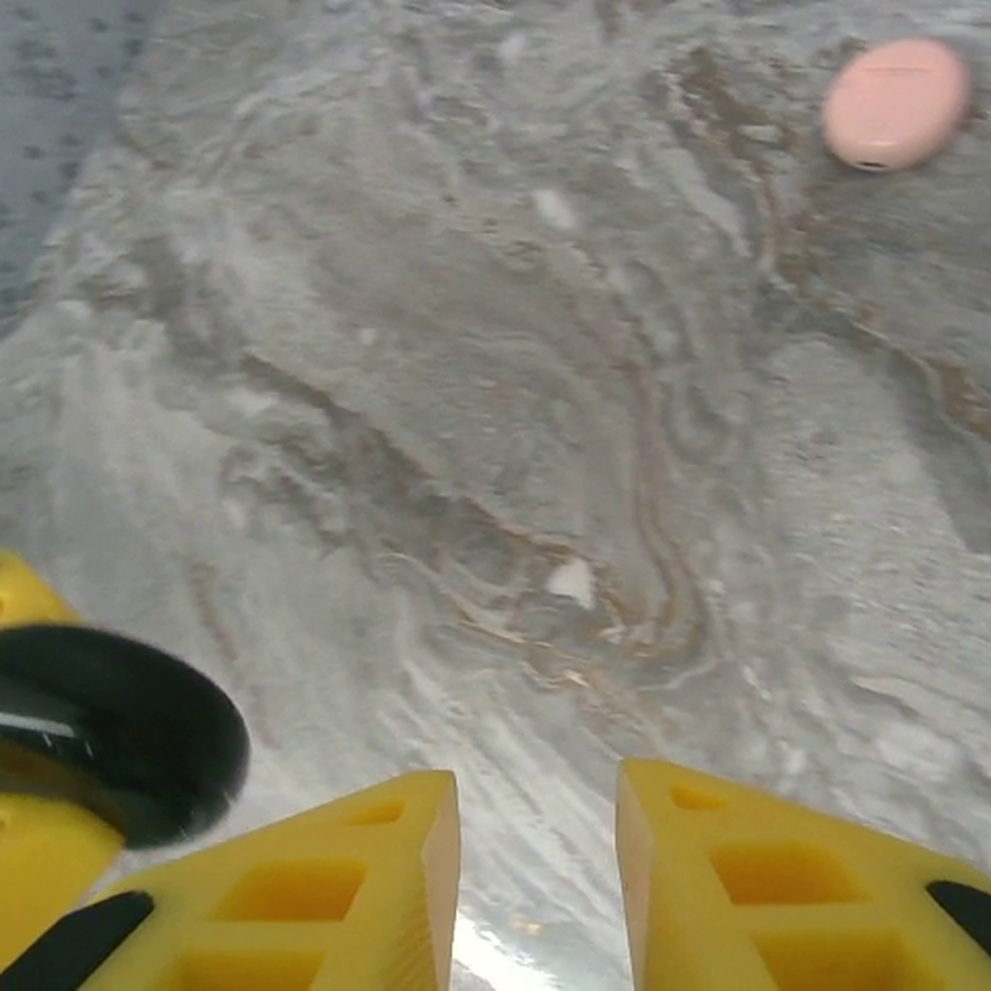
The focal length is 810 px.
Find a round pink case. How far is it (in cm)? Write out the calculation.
Location: (892, 108)
Edges: (897, 42), (897, 168)
Apparent span = 168 - 42 = 126 px
True span ≈ 4.8 cm
Distance = focal length × true span / apparent span = 810 × 4.8 / 126 = 30.9 cm
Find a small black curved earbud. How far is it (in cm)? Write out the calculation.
Location: (85, 717)
Edges: (62, 797), (118, 637)
Apparent span = √((118 - 62)² + (797 - 637)²) = 170 px
True span ≈ 2.6 cm
Distance = focal length × true span / apparent span = 810 × 2.6 / 170 = 12.4 cm
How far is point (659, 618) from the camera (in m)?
0.300
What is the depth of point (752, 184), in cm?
33.0
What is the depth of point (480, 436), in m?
0.361
